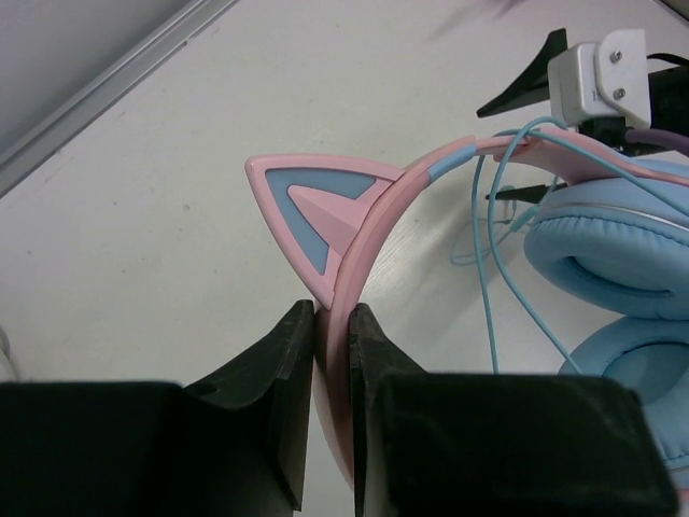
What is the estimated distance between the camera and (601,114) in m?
0.241

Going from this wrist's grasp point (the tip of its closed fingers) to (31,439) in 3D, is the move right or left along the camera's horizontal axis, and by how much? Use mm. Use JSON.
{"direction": "left", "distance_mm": 19}

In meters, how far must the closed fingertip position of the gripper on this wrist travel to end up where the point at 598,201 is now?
0.117

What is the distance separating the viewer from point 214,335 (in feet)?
1.492

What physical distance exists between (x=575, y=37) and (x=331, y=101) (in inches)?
13.32

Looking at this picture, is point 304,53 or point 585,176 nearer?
point 585,176

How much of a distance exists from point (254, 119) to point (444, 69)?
0.807 feet

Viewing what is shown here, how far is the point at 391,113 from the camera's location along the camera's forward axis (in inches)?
20.41

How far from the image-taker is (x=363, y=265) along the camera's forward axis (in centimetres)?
13.7

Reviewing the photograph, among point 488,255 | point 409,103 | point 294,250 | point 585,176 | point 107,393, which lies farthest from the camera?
point 409,103

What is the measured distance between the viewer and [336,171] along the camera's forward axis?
145 millimetres

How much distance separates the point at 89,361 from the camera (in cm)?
44.3

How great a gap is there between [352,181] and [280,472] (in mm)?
97

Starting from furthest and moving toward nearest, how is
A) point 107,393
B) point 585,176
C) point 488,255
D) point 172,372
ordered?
point 488,255 → point 172,372 → point 585,176 → point 107,393

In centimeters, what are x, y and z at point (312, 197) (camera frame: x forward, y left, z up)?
(14.0, 1.1, 2.0)

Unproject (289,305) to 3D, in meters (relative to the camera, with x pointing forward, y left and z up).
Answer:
(0.465, 0.064, -0.051)

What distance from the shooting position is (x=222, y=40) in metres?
0.529

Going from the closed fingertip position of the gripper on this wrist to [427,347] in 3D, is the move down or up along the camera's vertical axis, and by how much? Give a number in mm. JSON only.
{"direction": "down", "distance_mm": 80}

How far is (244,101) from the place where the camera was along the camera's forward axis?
0.513 meters

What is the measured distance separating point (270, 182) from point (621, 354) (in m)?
0.190

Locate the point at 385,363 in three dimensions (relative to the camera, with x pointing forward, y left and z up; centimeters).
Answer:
(9.0, -0.8, -2.2)

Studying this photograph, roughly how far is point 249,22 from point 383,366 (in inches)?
22.41

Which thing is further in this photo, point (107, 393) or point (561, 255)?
point (561, 255)

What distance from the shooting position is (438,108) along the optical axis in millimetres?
522

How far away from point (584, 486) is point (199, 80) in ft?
1.888

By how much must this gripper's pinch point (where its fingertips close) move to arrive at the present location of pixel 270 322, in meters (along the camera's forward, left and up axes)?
(0.311, 0.077, -0.053)

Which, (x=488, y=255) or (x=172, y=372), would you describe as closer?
(x=172, y=372)
